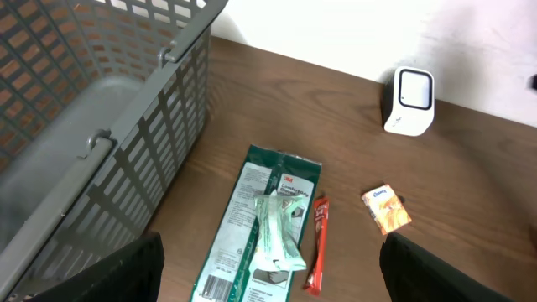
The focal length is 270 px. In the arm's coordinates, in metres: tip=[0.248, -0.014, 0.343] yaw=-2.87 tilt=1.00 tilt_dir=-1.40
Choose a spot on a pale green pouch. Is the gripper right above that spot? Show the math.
Pale green pouch: pixel (277, 255)
Where the gripper would land: (231, 297)
Gap right in the picture: about 0.059 m
Gap up in the picture: about 0.052 m
Picture right, in the arm's axes = (cos(yaw), sin(yaw)) = (cos(-2.87), sin(-2.87)) = (-0.963, -0.268)
Picture up, in the arm's axes = (-sin(yaw), cos(yaw)) = (0.268, -0.963)
Move = gap right * picture right + gap up * picture up = 0.059 * (-0.963, -0.268) + 0.052 * (0.268, -0.963) = (-0.043, -0.066) m
Goal = tip + move = (0.248, -0.014) + (-0.043, -0.066) = (0.205, -0.080) m
Distance to move = sqrt((-0.043)^2 + (-0.066)^2) = 0.079 m
Lined up (within 0.02 m)? 0.079 >= 0.02, so no
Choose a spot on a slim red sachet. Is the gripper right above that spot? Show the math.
Slim red sachet: pixel (312, 286)
Where the gripper would land: (231, 297)
Gap right in the picture: about 0.116 m
Gap up in the picture: about 0.014 m
Picture right, in the arm's axes = (cos(yaw), sin(yaw)) = (cos(-2.87), sin(-2.87)) = (-0.963, -0.268)
Picture up, in the arm's axes = (-sin(yaw), cos(yaw)) = (0.268, -0.963)
Move = gap right * picture right + gap up * picture up = 0.116 * (-0.963, -0.268) + 0.014 * (0.268, -0.963) = (-0.108, -0.045) m
Goal = tip + move = (0.248, -0.014) + (-0.108, -0.045) = (0.140, -0.059) m
Distance to move = sqrt((-0.108)^2 + (-0.045)^2) = 0.117 m
Lined up (within 0.02 m)? 0.117 >= 0.02, so no
